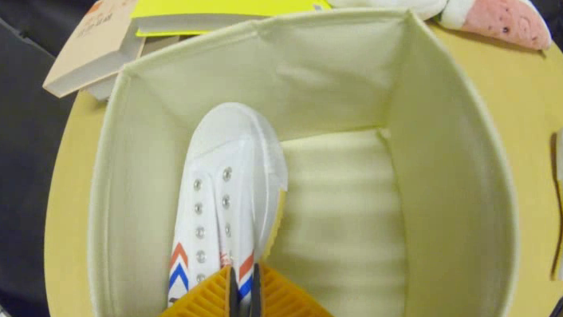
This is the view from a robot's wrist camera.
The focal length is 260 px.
Find the real distance, not the image one, between point <48, 270> and point <430, 13>.
68.2 cm
I want to know how far point <261, 302> is from the camera.
9.6 cm
Need depth of point <430, 13> from the camera.
24.5 cm
How far is point <308, 44> from where the picture was taken?
14.1 cm
What's the distance from my viewpoint to point <97, 7>?
30.4 cm
Point <143, 231> is how far from point <97, 7>?
49.1 cm
Depth estimate for point <48, 270>, please.
21.7 cm
distance from camera to point <143, 231>?
13.3 cm
